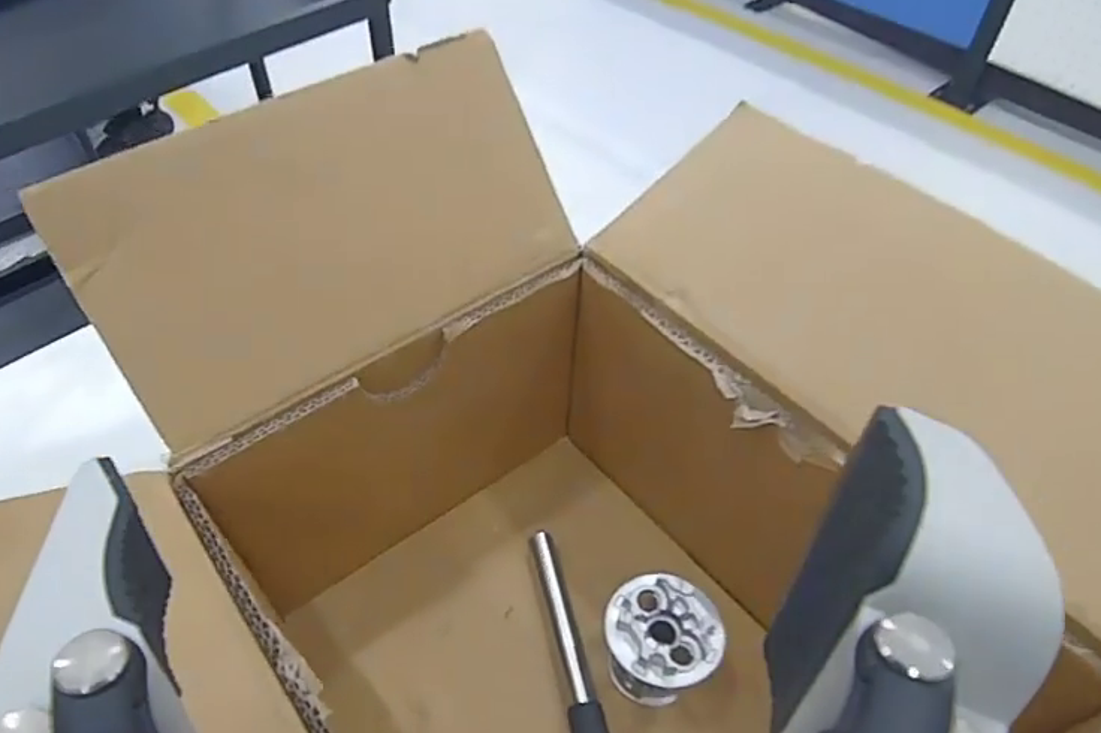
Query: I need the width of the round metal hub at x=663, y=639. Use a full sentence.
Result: The physical width of the round metal hub at x=663, y=639 comes out to 6.0 cm.
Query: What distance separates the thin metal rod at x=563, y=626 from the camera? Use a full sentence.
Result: The camera is separated from the thin metal rod at x=563, y=626 by 39.7 cm.
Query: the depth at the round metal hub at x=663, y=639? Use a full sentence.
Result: Looking through the camera, the round metal hub at x=663, y=639 is about 35.5 cm away.
